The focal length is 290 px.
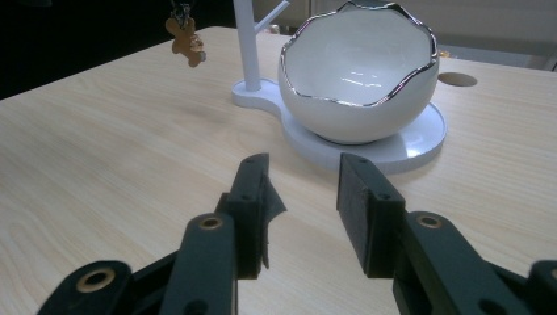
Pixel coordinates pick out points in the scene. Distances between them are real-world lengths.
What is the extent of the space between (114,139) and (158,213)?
140mm

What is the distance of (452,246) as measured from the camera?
0.061 metres

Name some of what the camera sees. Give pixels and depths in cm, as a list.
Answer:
- small brown charm (185,36): 32.2 cm

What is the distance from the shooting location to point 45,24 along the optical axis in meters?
0.548

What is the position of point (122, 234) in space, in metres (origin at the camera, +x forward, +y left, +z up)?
(0.217, 0.118, -0.059)

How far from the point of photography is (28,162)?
0.974ft

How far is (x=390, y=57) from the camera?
0.273 metres

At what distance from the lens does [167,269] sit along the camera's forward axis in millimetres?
66

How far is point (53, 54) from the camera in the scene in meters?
0.573

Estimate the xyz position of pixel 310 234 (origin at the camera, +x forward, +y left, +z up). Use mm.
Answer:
(208, -24, -56)

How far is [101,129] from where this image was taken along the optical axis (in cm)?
34.1

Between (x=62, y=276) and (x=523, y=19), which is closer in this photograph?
(x=62, y=276)

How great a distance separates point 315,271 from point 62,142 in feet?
1.040

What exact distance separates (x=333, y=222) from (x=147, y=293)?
0.552 ft

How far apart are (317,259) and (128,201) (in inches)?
6.55

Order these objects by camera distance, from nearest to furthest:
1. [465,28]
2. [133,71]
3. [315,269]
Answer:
1. [315,269]
2. [133,71]
3. [465,28]

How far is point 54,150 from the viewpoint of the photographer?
31.2 cm

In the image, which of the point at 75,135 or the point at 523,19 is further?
the point at 523,19
